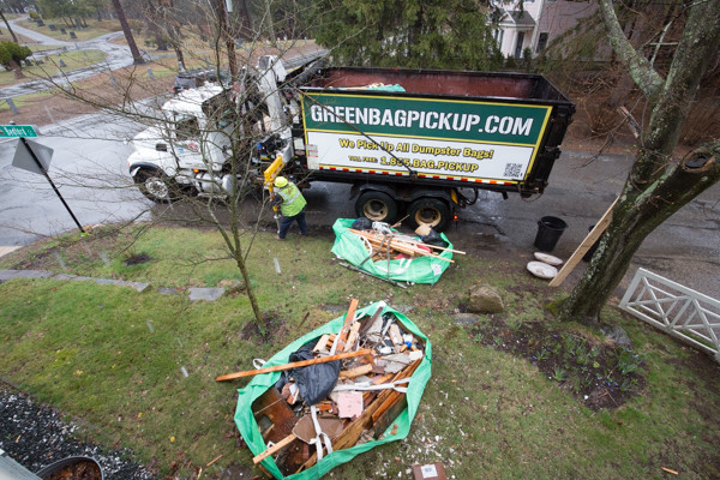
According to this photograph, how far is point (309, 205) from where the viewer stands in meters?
9.33

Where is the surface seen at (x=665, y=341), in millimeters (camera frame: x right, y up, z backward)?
(4621, -1534, -5059)

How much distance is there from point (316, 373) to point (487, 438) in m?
2.15

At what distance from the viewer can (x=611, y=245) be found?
4.66 m

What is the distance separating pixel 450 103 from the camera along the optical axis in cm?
624

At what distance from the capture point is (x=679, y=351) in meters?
4.89

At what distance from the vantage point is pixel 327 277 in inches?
256

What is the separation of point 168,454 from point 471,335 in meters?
4.22

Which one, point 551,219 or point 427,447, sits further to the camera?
point 551,219

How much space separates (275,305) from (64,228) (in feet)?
22.0

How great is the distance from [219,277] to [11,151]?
45.2 ft

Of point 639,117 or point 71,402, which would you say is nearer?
point 71,402

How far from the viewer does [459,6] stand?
11773 mm

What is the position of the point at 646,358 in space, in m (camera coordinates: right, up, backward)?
(4.06, -1.68, -4.74)

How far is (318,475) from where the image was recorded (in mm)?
3434

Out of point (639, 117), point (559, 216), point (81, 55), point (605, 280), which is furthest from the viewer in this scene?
point (81, 55)

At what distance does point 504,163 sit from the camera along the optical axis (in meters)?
6.59

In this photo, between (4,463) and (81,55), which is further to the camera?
(81,55)

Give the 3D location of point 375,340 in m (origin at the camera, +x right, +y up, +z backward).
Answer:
(0.21, -1.41, -4.71)

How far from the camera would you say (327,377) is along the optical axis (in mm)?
4039

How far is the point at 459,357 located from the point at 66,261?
796 centimetres

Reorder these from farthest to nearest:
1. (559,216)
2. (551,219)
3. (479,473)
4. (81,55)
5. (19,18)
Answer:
(19,18)
(81,55)
(559,216)
(551,219)
(479,473)

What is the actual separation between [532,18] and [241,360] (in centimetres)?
2858
